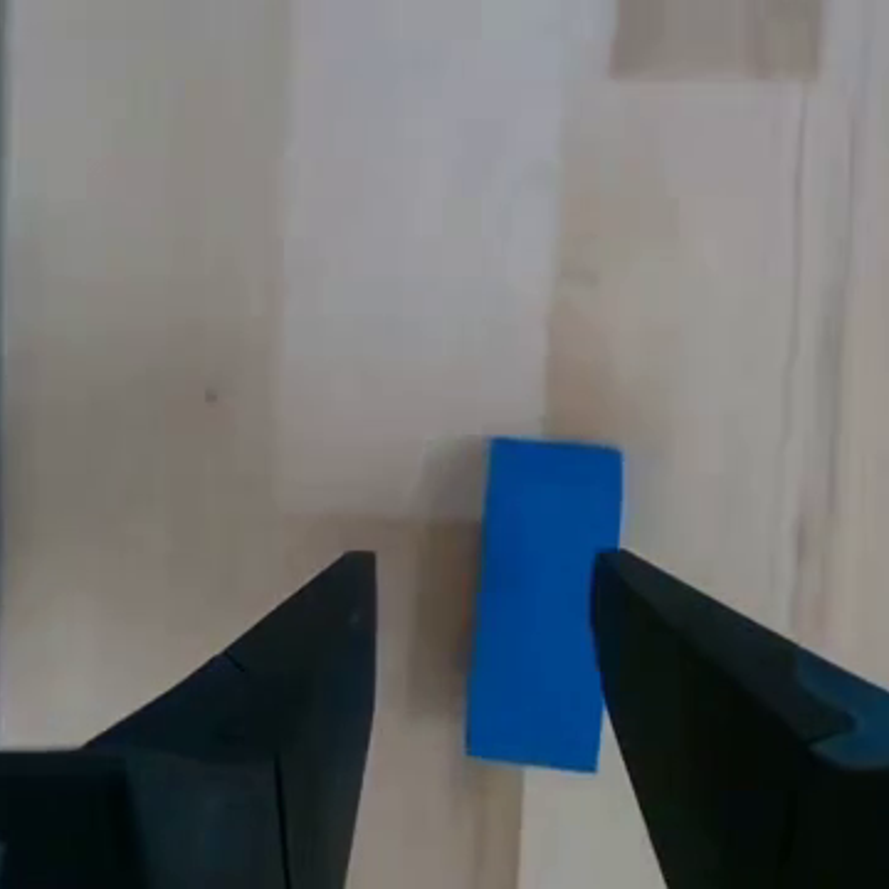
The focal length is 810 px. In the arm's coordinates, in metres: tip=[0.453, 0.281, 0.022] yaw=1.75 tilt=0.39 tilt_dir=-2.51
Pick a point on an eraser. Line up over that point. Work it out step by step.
Eraser: at (544, 601)
Where the gripper would land: (503, 562)
Gap right in the picture ≈ 0.006 m
Gap up in the picture ≈ -0.006 m
Picture right, in the arm's axes = (cos(yaw), sin(yaw)) = (cos(1.75), sin(1.75)) = (-0.178, 0.984)
Picture up, in the arm's axes = (-sin(yaw), cos(yaw)) = (-0.984, -0.178)
Move = gap right * picture right + gap up * picture up = 0.006 * (-0.178, 0.984) + (-0.006) * (-0.984, -0.178) = (0.005, 0.007) m
Target = tip + move = (0.453, 0.281) + (0.005, 0.007) = (0.458, 0.288) m
Length of the move = sqrt(0.005^2 + 0.007^2) = 0.009 m
Lined up before moving (within 0.02 m)? 0.009 < 0.02, so yes
